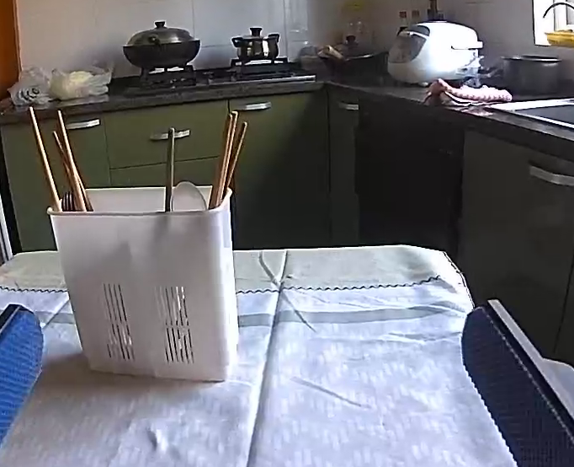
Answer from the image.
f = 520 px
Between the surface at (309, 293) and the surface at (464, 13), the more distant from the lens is the surface at (464, 13).
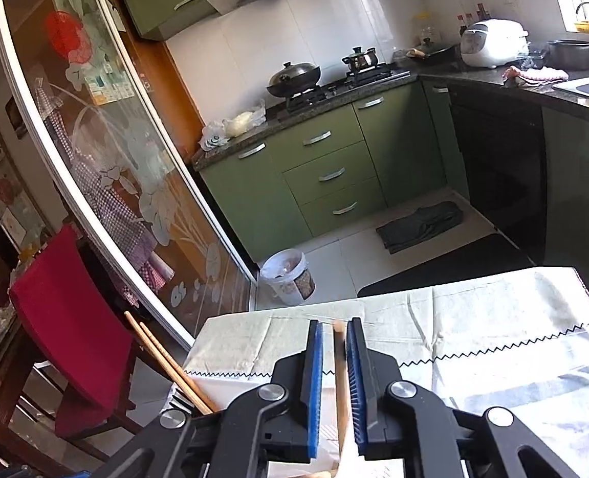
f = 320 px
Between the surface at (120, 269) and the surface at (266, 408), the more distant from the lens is the surface at (120, 269).
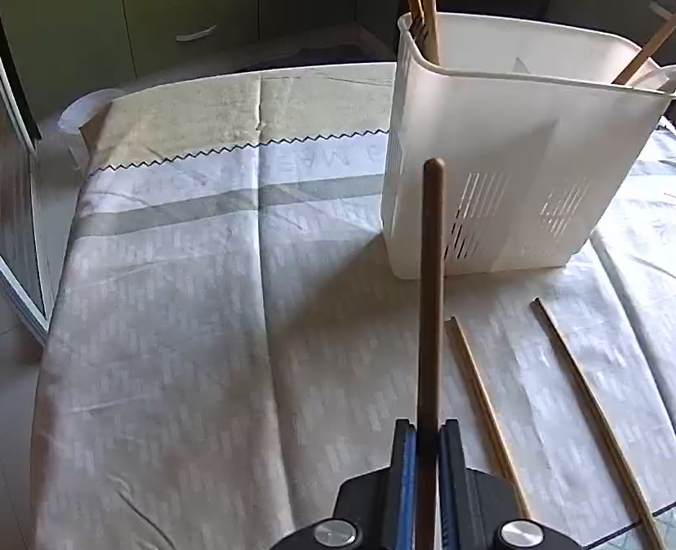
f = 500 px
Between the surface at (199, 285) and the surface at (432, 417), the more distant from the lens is the surface at (199, 285).
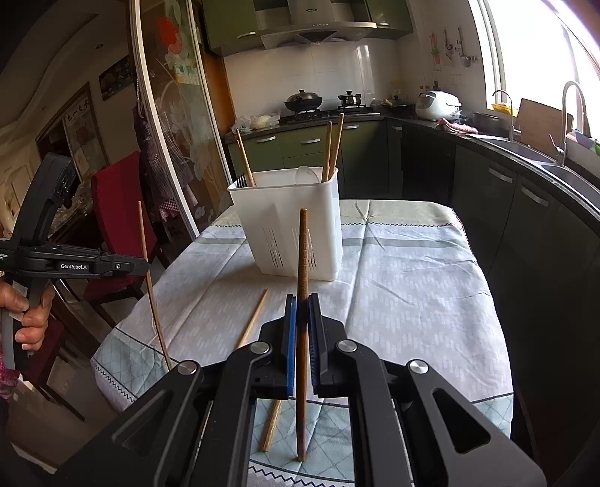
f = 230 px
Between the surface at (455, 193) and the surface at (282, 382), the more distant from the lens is the surface at (455, 193).
